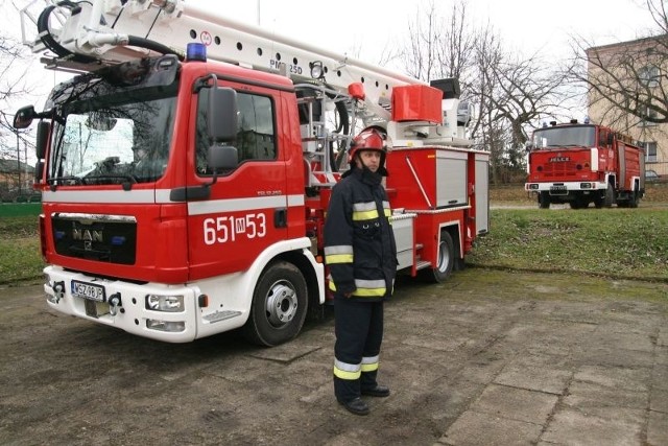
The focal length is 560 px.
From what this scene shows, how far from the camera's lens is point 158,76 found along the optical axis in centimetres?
451

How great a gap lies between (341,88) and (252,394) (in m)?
4.27

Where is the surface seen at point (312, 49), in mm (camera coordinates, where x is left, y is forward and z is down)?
(255, 6629, -2066)

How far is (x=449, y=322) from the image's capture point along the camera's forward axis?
6.04 meters

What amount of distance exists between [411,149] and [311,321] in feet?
9.47

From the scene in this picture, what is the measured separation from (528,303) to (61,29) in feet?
19.1

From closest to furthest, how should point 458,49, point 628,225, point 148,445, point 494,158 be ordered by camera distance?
1. point 148,445
2. point 628,225
3. point 458,49
4. point 494,158

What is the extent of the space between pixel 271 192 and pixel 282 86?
1041mm

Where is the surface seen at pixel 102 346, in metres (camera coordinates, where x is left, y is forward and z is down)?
(2.26, 5.43, 1.20)

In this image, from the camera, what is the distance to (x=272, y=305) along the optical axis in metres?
5.16

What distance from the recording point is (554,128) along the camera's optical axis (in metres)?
17.4

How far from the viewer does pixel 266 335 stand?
16.8ft

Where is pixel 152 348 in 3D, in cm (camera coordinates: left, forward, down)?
(174, 533, 120)

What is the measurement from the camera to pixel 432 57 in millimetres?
23672

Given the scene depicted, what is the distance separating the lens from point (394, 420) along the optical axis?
3.68m

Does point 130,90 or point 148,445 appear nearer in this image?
point 148,445

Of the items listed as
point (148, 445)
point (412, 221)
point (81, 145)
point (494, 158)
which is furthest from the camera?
point (494, 158)

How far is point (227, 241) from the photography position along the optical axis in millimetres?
4691

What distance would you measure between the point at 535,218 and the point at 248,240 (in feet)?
26.8

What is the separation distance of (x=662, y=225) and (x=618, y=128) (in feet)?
64.4

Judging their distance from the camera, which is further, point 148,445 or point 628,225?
point 628,225

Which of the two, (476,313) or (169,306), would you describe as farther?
(476,313)

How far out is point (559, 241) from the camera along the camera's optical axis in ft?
32.7
